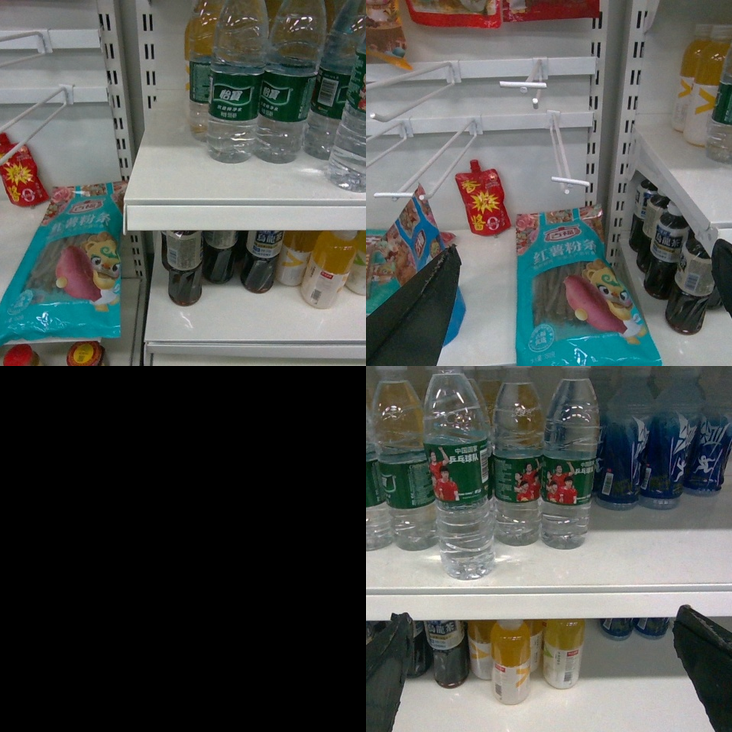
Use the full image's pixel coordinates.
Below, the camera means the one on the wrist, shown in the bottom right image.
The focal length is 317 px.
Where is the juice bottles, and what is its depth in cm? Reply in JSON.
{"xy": [511, 661], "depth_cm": 48.8}
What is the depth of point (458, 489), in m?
0.301
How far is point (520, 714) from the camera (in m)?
0.530
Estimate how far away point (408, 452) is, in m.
0.357
